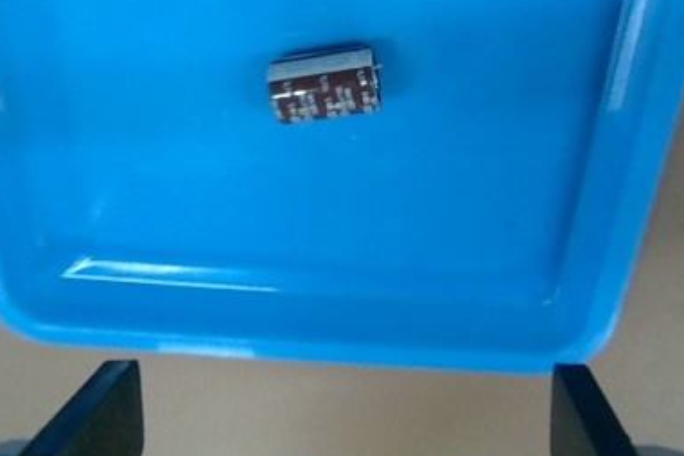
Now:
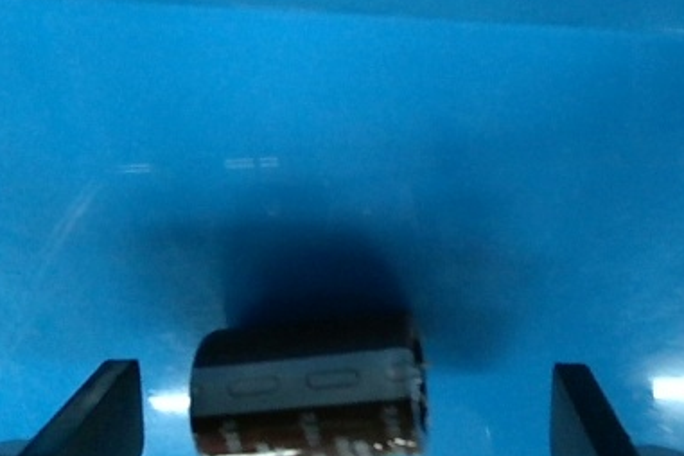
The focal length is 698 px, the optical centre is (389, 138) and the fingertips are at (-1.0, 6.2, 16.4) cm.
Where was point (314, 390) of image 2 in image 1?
[327, 66]
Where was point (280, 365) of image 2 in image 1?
[312, 58]
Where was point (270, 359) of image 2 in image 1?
[307, 57]
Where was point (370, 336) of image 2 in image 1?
[352, 47]
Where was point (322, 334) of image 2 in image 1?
[330, 49]
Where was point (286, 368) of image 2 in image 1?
[315, 59]
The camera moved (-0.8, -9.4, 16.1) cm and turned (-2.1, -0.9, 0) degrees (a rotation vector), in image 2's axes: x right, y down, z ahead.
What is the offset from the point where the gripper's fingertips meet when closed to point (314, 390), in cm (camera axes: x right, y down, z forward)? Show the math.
In image 1: (327, 66)
Lens distortion: small
With the camera's turn undone = (327, 66) rotated by (2.1, 0.9, 0) degrees = (338, 40)
Shift in y = 40 - 390 = -350 px
Pixels from centre = 40 - 138 = -98 px
Depth = (focal length × move down - pixels from centre × move ahead) / shift = (698 × (-9.4) - (-98) × 16.1) / (-350) = (-6561.2 - (-1577.8)) / (-350) = -4983.4 / (-350) = 14.2 cm
Right of the camera = (x - centre x) × depth / focal length = (314 - 389) × 14.2 / 698 = -1.5 cm
Down from the camera = (y - centre y) × depth / focal length = (390 - 138) × 14.2 / 698 = 5.1 cm
Offset = (right, down, depth) - fingertips = (-1.5, 5.1, 14.2) - (-1.0, 6.2, 16.4) = (-0.5, -1.1, -2.2) cm
Between the fingers? maybe
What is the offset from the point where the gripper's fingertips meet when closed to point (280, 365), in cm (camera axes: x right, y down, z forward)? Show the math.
In image 1: (312, 58)
Lens distortion: small
With the camera's turn undone = (312, 58) rotated by (2.1, 0.9, 0) degrees = (323, 32)
Shift in y = 32 - 365 = -333 px
Pixels from centre = 32 - 138 = -106 px
Depth = (focal length × move down - pixels from centre × move ahead) / shift = (698 × (-9.4) - (-106) × 16.1) / (-333) = (-6561.2 - (-1706.6)) / (-333) = -4854.6 / (-333) = 14.6 cm
Right of the camera = (x - centre x) × depth / focal length = (280 - 389) × 14.6 / 698 = -2.3 cm
Down from the camera = (y - centre y) × depth / focal length = (365 - 138) × 14.6 / 698 = 4.7 cm
Offset = (right, down, depth) - fingertips = (-2.3, 4.7, 14.6) - (-1.0, 6.2, 16.4) = (-1.3, -1.5, -1.8) cm
Between the fingers? maybe
